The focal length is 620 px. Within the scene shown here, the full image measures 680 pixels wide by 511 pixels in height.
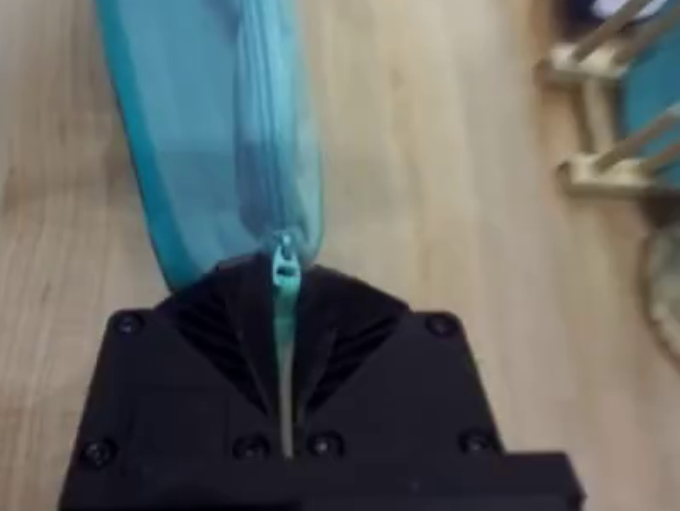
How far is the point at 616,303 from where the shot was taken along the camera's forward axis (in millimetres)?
335

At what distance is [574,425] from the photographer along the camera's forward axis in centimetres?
30.6

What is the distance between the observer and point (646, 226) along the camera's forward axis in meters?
0.36

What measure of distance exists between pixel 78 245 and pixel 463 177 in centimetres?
19.5

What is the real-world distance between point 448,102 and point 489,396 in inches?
6.16

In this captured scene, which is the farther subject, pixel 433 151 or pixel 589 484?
pixel 433 151

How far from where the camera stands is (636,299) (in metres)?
0.34

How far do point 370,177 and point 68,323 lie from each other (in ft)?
0.52

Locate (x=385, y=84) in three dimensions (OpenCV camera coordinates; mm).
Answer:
(24, -93, 337)

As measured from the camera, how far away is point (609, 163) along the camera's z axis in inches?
13.00

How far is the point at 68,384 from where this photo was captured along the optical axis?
0.799 feet

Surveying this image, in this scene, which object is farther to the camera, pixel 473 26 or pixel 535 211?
pixel 473 26

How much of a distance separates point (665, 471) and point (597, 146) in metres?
0.17

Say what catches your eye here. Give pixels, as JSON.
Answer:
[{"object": "teeth", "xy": [272, 104]}]

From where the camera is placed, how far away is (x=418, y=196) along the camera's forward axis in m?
0.32

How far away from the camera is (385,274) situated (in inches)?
11.84

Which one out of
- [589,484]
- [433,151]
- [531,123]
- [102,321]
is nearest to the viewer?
[102,321]

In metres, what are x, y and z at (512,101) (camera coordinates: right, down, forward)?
(0.097, -0.088, 0.358)
